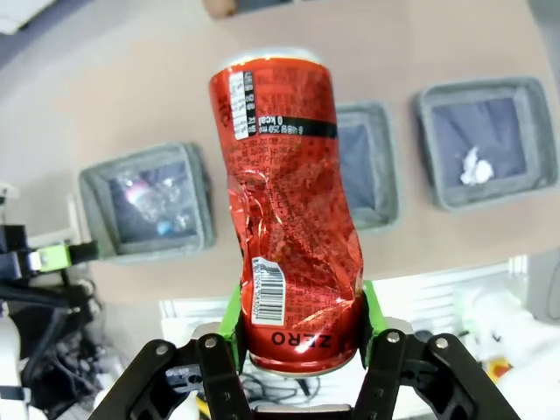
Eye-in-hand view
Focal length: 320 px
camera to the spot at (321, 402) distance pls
32.7 in
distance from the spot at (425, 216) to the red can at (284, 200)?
22.0 in
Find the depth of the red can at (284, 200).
4.3 in
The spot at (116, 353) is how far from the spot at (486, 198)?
88.9 in
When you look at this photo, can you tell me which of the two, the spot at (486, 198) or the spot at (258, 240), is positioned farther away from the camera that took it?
the spot at (486, 198)
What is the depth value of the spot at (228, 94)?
4.3 in
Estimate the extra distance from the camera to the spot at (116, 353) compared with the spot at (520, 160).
53.9 in
